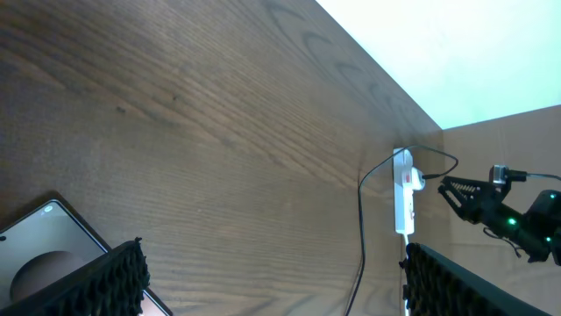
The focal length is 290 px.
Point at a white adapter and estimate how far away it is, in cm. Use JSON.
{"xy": [408, 179], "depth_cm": 66.5}
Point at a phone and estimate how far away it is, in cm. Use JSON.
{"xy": [53, 232], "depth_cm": 22.3}
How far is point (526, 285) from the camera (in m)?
0.790
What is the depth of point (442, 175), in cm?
92.9
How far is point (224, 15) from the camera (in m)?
0.386
